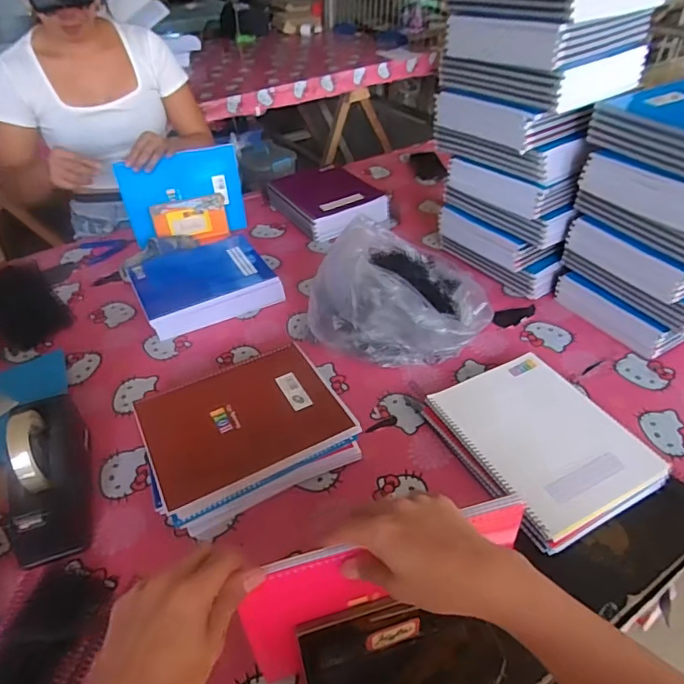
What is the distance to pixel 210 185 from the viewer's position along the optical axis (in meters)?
1.181

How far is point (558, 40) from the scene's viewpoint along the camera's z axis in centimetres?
72.1

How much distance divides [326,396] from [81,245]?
896 millimetres

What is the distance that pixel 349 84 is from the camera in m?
2.563

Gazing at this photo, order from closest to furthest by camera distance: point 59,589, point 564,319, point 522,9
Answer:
point 59,589
point 522,9
point 564,319

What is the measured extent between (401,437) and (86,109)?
1040 millimetres

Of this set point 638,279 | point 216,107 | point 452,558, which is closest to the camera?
point 452,558

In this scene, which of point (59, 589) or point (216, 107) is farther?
point (216, 107)

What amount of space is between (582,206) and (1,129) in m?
1.296

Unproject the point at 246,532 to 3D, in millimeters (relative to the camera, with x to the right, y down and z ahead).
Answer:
(-124, 247, 660)

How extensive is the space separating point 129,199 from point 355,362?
65.6cm

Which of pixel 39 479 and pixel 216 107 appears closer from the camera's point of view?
pixel 39 479

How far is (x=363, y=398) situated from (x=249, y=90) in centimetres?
208.9

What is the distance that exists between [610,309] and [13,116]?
133.5 cm

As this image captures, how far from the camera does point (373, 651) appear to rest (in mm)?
512

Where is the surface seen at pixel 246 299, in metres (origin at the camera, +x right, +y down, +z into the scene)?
(-0.186, -0.082, 0.994)

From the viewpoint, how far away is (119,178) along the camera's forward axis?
110.3 centimetres

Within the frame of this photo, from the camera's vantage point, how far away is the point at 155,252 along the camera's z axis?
3.757 feet

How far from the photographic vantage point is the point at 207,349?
0.943 m

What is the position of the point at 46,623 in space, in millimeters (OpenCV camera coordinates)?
(-324, 308, 558)

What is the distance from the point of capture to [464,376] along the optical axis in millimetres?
852

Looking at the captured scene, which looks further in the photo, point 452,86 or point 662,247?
point 452,86

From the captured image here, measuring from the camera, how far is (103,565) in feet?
2.071
